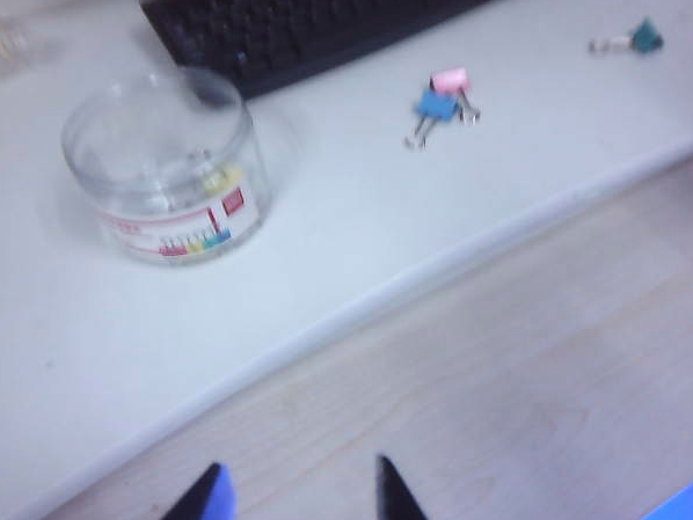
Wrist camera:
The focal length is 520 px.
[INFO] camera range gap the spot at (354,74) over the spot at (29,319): 11 cm
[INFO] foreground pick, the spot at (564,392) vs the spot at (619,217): the spot at (564,392)
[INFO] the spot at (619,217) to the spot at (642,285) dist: 6 cm
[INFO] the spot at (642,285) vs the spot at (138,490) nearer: the spot at (138,490)
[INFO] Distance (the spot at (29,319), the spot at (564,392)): 31 cm
